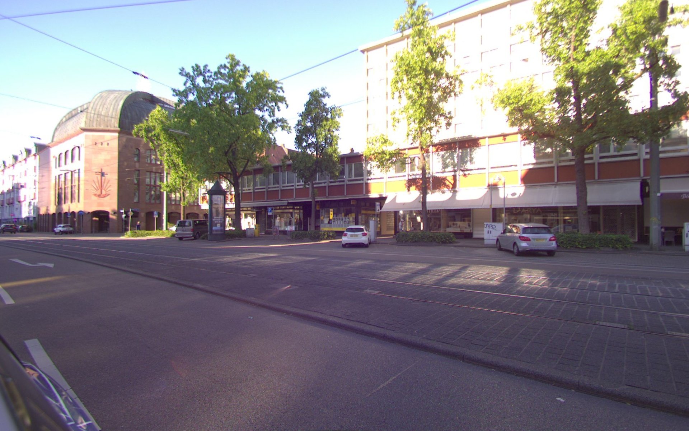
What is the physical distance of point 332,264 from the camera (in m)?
12.1

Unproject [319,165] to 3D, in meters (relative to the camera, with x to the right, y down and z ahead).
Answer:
(-1.90, -4.54, 34.18)

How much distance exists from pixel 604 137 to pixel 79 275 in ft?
77.1

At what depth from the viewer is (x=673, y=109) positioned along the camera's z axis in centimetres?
1531

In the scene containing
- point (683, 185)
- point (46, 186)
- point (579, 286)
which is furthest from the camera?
point (46, 186)

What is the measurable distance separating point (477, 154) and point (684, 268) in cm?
1606

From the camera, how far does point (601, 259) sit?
51.4ft

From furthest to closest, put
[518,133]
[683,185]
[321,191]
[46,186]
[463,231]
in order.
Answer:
[46,186] → [321,191] → [463,231] → [518,133] → [683,185]

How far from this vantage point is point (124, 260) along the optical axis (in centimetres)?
1351

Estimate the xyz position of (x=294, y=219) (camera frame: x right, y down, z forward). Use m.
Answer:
(-5.35, 0.60, 43.03)

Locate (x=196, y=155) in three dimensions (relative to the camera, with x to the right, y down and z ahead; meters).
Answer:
(-15.03, -6.02, 37.70)

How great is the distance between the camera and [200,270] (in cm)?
1050

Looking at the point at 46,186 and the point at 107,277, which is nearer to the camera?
the point at 107,277

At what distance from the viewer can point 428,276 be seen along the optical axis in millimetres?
9163

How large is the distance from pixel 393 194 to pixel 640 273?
22.1m

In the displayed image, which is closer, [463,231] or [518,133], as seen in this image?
[518,133]

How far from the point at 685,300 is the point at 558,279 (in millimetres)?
2565

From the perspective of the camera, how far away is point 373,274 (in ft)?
31.7

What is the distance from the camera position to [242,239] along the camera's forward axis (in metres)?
36.1

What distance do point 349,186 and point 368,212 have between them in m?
4.81

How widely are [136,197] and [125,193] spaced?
6.83 feet

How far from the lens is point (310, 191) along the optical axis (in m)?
32.4

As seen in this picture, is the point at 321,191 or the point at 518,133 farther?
the point at 321,191
